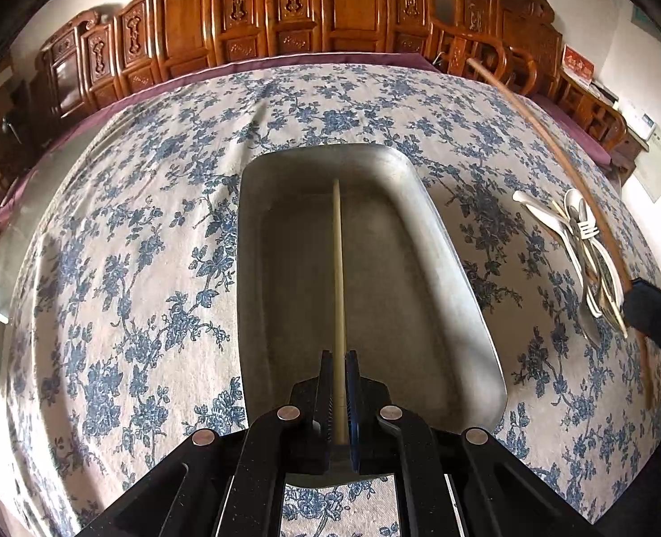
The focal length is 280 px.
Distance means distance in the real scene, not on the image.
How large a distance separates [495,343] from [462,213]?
0.123 metres

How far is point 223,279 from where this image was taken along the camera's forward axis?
19.4cm

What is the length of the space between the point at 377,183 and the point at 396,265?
2.85 inches

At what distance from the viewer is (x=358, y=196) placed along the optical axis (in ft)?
0.751

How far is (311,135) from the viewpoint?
0.293 m

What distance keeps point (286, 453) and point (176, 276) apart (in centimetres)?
17.7

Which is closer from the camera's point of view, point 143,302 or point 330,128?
point 143,302

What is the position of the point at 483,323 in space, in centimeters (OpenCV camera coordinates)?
(7.7, 2.7, 12.2)

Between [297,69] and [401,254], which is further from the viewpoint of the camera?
[297,69]

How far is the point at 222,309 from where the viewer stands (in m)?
0.181

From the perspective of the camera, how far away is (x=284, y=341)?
17.0 centimetres

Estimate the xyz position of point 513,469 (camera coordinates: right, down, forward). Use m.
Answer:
(0.046, 0.050, 0.044)

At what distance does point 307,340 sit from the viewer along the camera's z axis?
0.561ft

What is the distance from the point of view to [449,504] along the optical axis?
37 mm

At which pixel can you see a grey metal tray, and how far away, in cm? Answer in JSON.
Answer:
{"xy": [456, 299], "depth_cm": 14.7}

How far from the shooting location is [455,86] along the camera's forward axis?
0.439m

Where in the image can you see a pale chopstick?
(337,272)

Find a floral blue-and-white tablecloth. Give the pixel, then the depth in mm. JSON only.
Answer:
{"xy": [129, 264], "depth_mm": 201}

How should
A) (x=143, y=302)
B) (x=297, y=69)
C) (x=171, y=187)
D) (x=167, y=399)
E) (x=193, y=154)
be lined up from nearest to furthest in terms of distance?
(x=167, y=399), (x=143, y=302), (x=171, y=187), (x=193, y=154), (x=297, y=69)

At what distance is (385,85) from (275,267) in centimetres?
39.6
